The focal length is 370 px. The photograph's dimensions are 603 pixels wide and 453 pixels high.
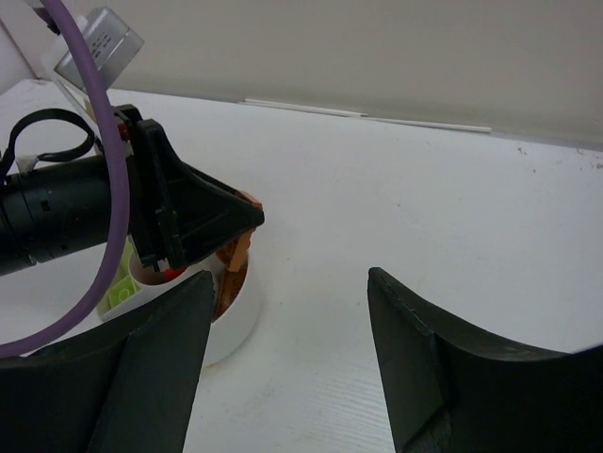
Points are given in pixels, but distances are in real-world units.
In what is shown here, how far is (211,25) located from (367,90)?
0.274m

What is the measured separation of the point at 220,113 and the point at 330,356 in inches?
18.22

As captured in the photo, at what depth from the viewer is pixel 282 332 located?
1.320 feet

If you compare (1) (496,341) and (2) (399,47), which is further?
(2) (399,47)

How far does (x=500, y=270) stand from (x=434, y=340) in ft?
1.319

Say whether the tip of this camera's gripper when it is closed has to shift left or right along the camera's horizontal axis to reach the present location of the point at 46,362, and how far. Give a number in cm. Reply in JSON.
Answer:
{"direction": "left", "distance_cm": 3.7}

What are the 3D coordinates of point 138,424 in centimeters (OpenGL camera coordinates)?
(-3.7, -4.3, -8.2)

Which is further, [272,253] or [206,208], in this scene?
[272,253]

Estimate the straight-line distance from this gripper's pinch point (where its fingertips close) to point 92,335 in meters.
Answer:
0.077

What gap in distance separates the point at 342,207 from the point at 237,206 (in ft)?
0.787

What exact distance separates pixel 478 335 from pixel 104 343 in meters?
0.081

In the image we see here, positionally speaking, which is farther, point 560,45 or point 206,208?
point 560,45

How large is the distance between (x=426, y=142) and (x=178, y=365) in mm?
539

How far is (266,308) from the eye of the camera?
0.422 m

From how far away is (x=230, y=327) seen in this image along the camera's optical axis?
342mm

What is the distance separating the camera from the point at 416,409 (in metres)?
0.086

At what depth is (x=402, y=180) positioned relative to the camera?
52.2cm

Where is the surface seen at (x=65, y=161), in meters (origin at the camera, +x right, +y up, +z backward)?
(-0.153, 0.043, -0.237)

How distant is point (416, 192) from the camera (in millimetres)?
507

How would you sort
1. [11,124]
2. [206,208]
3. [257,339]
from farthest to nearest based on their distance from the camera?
1. [11,124]
2. [257,339]
3. [206,208]

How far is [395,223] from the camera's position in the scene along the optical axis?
478 mm

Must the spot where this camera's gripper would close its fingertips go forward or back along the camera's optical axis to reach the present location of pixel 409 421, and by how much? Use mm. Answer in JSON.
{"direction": "back", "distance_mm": 57}

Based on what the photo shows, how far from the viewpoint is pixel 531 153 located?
534mm

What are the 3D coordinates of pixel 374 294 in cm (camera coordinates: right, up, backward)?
(2.6, -2.4, -13.5)

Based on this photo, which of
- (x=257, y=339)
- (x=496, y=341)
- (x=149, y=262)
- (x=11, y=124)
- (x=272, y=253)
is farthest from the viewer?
(x=11, y=124)

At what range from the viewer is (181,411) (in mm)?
109

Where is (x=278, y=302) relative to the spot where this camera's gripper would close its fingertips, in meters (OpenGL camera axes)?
(-0.023, -0.064, -0.275)
